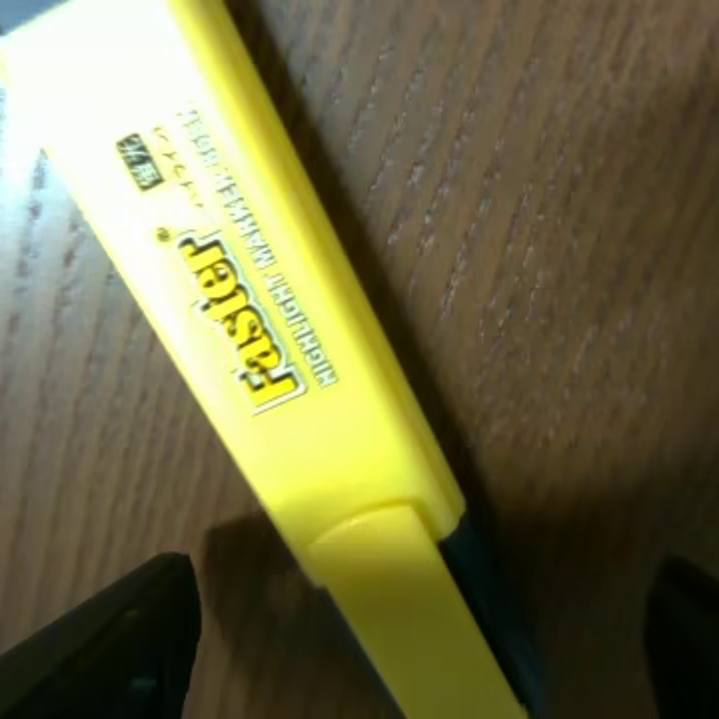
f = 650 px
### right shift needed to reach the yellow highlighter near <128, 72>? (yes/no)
no

